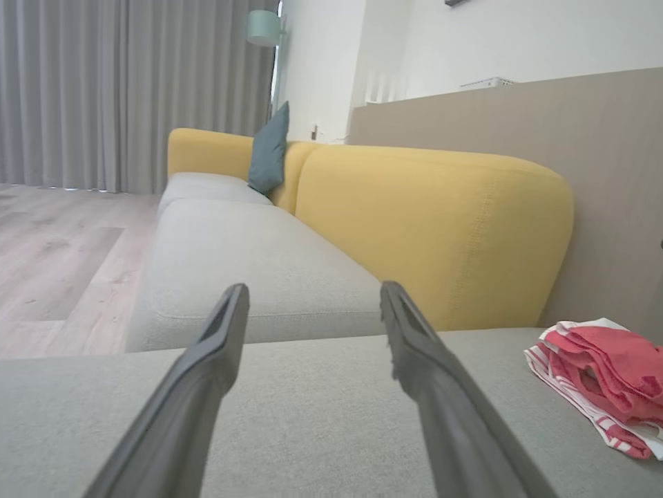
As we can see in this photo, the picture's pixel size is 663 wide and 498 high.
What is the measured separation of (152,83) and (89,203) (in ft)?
4.31

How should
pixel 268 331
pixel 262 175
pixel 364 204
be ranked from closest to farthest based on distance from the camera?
pixel 268 331 < pixel 364 204 < pixel 262 175

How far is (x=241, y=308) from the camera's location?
3.66 inches

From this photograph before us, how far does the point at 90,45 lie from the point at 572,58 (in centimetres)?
350.7

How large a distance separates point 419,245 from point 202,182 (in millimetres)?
1582

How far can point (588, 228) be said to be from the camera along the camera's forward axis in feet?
2.54

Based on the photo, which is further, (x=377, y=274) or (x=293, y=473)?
(x=377, y=274)

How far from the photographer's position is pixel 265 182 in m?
1.89

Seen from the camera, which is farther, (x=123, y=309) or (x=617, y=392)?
(x=123, y=309)

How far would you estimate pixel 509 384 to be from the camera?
1.397ft

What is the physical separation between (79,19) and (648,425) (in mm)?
4035

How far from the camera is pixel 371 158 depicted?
108.7 centimetres

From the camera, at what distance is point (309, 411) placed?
0.33 m

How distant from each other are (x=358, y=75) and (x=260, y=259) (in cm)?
144.3

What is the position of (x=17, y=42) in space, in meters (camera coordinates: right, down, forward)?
(-2.598, -1.723, 2.589)

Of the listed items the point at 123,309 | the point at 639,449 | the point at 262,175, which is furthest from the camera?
the point at 262,175

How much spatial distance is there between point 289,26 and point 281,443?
357.0 cm

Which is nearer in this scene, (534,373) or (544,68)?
(534,373)

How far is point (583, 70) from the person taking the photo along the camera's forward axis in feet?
3.43

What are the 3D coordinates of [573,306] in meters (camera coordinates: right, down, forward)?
(0.556, 0.131, 0.789)

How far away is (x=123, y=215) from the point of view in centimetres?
239.4

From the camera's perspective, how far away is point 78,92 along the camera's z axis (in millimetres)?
2844

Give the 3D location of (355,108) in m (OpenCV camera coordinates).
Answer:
(0.126, -0.752, 1.857)
